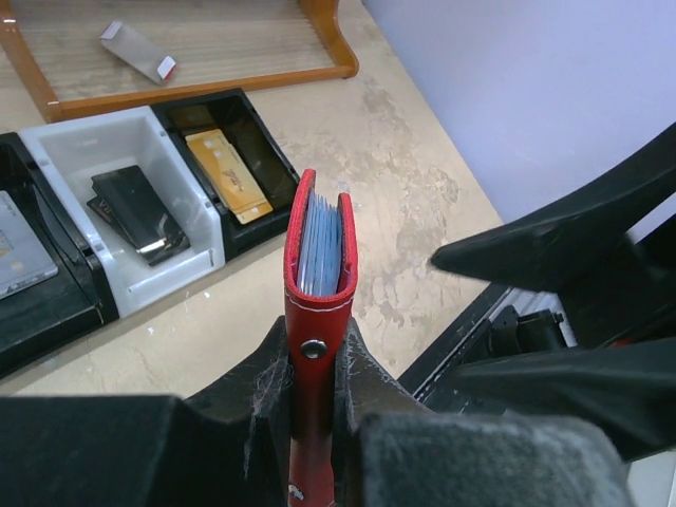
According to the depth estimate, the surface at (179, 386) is 16.7 inches from the camera.
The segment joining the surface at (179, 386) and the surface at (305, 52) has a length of 22.9 inches.
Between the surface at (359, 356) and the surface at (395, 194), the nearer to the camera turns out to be the surface at (359, 356).
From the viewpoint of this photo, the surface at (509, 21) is 29.3 inches away.
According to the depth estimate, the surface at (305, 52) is 28.2 inches from the camera.
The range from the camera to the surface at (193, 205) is 17.1 inches.
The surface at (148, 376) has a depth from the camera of 16.2 inches.
